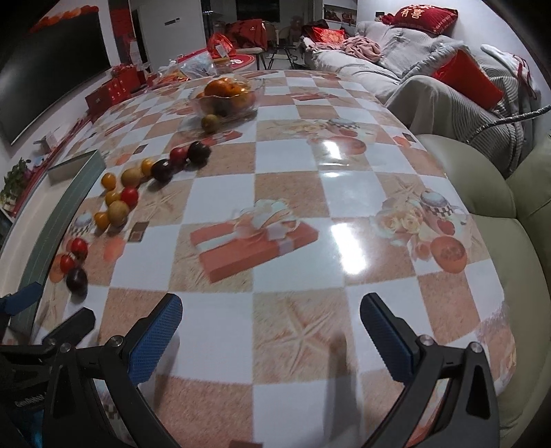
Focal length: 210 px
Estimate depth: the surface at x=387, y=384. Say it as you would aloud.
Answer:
Ten centimetres
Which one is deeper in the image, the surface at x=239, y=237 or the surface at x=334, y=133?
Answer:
The surface at x=334, y=133
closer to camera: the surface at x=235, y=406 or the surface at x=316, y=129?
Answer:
The surface at x=235, y=406
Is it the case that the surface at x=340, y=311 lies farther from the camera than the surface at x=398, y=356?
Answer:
Yes
